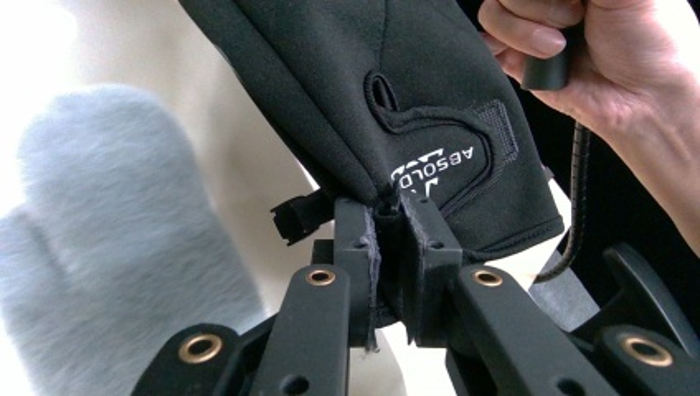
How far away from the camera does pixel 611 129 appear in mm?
198

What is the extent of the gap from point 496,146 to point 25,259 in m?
0.206

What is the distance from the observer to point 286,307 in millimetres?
61

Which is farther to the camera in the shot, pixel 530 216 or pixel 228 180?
pixel 228 180

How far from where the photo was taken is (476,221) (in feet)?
0.424

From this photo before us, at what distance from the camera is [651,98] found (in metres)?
0.184

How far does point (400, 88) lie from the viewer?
11.3 centimetres

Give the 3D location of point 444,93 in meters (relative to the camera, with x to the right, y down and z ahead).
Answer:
(0.032, -0.036, 0.123)

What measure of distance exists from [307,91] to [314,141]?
1.3 centimetres

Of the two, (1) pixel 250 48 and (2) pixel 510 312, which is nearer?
(2) pixel 510 312

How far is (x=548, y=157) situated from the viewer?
63.8cm

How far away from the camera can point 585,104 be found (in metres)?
0.198

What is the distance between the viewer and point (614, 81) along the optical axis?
186 millimetres

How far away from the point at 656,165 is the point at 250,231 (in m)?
0.241

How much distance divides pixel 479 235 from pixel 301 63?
0.086 meters

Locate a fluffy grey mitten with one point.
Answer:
(106,216)

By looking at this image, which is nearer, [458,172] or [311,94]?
[311,94]

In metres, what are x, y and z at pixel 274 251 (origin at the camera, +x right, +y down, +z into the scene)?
(-0.048, 0.034, 0.226)
